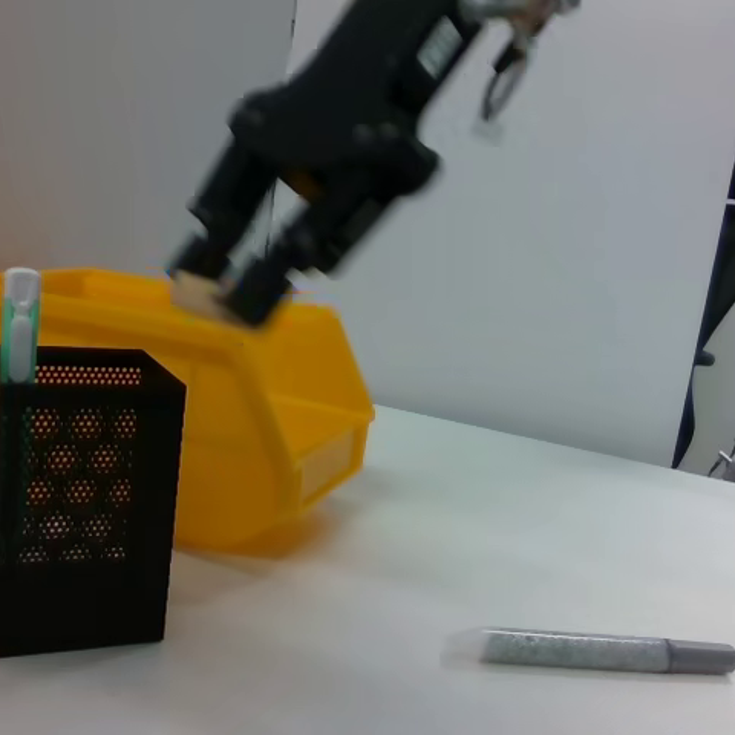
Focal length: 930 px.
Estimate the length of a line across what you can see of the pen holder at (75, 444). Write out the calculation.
True size ≈ 12.9 cm
Edge pixels: (68, 649), (84, 349)
Size in the image = sqrt((84 - 68)^2 + (649 - 349)^2) = 300 px
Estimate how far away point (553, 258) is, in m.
0.827
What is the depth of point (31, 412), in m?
0.345
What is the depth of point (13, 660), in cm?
36.3
